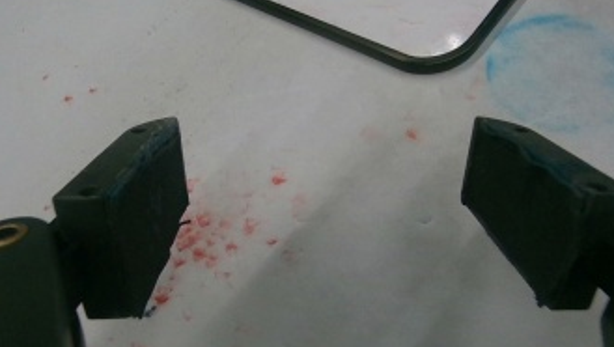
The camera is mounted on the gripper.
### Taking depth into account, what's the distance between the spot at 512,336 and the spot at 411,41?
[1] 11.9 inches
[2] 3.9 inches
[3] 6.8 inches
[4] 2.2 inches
[2]

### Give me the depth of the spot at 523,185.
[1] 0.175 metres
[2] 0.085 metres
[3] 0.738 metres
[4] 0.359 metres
[2]

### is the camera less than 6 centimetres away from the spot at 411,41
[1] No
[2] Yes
[1]

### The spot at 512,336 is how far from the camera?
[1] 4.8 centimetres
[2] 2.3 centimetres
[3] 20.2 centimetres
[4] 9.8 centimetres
[4]

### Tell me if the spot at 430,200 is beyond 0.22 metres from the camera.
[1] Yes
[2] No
[2]

